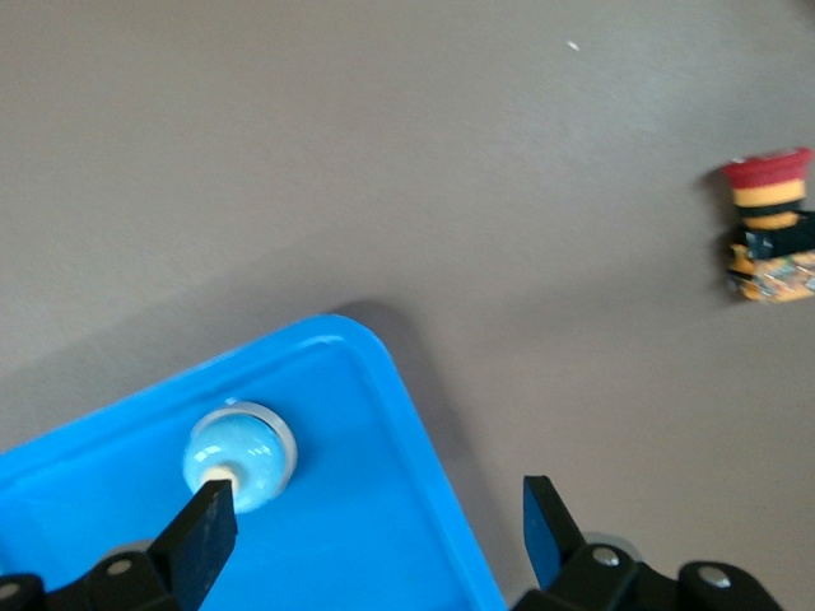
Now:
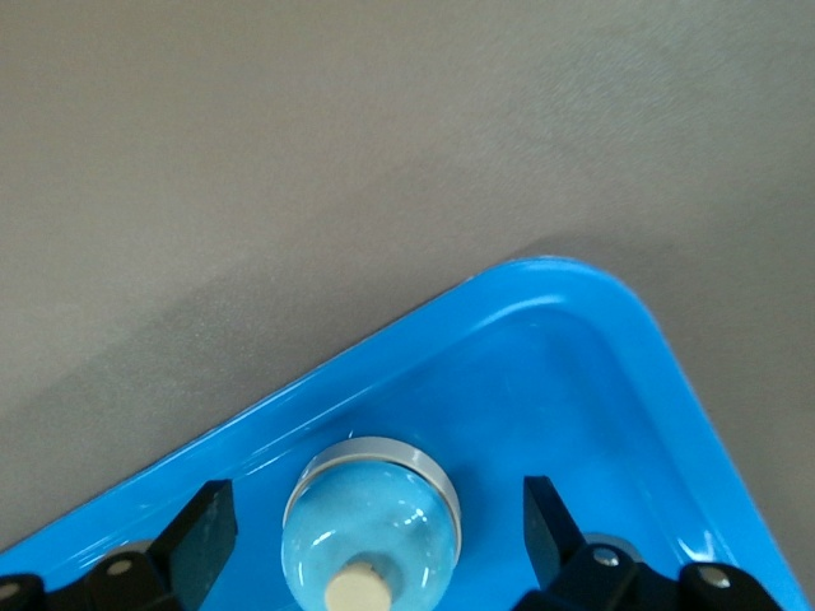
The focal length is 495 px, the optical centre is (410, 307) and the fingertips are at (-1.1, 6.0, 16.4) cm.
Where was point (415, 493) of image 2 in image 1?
[265, 435]
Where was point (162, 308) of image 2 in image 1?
[132, 312]
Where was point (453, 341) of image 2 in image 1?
[288, 353]
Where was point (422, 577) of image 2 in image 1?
[261, 482]
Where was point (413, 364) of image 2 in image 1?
[265, 362]
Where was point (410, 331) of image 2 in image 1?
[265, 344]
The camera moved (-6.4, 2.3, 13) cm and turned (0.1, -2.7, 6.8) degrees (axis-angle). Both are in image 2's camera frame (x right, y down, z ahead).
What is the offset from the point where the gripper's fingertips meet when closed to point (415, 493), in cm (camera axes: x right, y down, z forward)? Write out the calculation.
Same point in image 1: (265, 435)
Lens distortion: small
Corrected for the turn = (265, 435) rotated by (-0.1, 2.7, -6.8) degrees = (306, 449)
Parallax in x = 306 - 415 = -109 px
Pixels from centre = 306 - 410 = -104 px
Depth = (focal length × move right - pixels from centre × move ahead) / parallax = (495 × (-6.4) - (-104) × 13) / (-109) = (-3168 - (-1352)) / (-109) = -1816 / (-109) = 16.7 cm
Right of the camera = (x - centre x) × depth / focal length = (415 - 410) × 16.7 / 495 = 0.2 cm
Down from the camera = (y - centre y) × depth / focal length = (493 - 307) × 16.7 / 495 = 6.3 cm
Offset = (right, down, depth) - fingertips = (0.2, 6.3, 16.7) - (-1.1, 6.0, 16.4) = (1.3, 0.3, 0.3) cm
Would the fingertips close on that exact spot? yes
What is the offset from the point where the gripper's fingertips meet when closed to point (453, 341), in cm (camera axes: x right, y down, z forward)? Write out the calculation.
Same point in image 1: (288, 353)
Lens distortion: small
Corrected for the turn = (288, 353) rotated by (-0.1, 2.7, -6.8) degrees = (319, 366)
Parallax in x = 319 - 453 = -134 px
Pixels from centre = 319 - 410 = -91 px
Depth = (focal length × move right - pixels from centre × move ahead) / parallax = (495 × (-6.4) - (-91) × 13) / (-134) = (-3168 - (-1183)) / (-134) = -1985 / (-134) = 14.8 cm
Right of the camera = (x - centre x) × depth / focal length = (453 - 410) × 14.8 / 495 = 1.3 cm
Down from the camera = (y - centre y) × depth / focal length = (341 - 307) × 14.8 / 495 = 1.0 cm
Offset = (right, down, depth) - fingertips = (1.3, 1.0, 14.8) - (-1.1, 6.0, 16.4) = (2.4, -5.0, -1.6) cm
Would the fingertips close on that exact spot? no
